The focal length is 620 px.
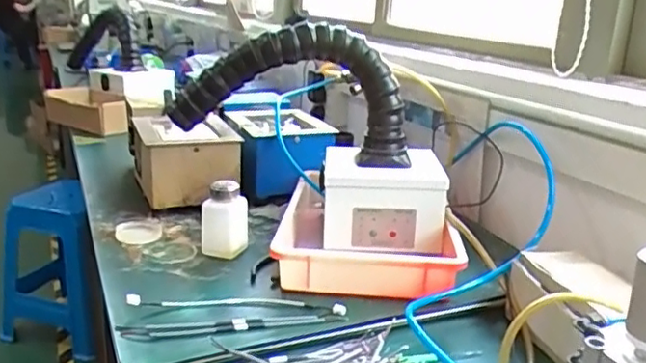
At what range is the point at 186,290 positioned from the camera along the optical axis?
2.547 ft

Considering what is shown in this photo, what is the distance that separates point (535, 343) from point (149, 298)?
18.04 inches

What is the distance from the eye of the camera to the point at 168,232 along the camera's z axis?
970 millimetres

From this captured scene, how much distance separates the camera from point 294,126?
1.168m

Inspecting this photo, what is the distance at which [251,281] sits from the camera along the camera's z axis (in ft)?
2.742

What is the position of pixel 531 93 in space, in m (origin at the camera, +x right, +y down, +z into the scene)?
(0.300, -0.127, 0.897)

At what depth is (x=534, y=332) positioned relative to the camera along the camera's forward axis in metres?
0.721

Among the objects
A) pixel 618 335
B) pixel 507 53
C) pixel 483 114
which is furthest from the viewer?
pixel 507 53

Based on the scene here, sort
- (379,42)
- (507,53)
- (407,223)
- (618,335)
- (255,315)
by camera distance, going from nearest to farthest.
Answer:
(618,335) < (255,315) < (407,223) < (507,53) < (379,42)

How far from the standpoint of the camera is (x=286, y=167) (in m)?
1.111

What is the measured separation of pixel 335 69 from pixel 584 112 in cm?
49.5

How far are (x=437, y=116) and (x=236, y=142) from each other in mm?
358

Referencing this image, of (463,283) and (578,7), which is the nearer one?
(463,283)

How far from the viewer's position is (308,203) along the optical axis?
1063 millimetres

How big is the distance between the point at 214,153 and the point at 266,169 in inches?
3.97

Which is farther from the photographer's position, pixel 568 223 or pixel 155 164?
pixel 155 164

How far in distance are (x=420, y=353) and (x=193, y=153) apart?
50.1 cm

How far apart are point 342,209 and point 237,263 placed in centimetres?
16.6

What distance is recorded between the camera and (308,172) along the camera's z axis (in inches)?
43.61

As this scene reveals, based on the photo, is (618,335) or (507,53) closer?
(618,335)

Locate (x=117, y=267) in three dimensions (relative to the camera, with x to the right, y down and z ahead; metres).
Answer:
(-0.284, 0.119, 0.861)

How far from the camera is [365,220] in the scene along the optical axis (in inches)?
34.85

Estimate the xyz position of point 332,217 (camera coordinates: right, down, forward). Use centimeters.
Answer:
(1.3, 5.2, 90.1)
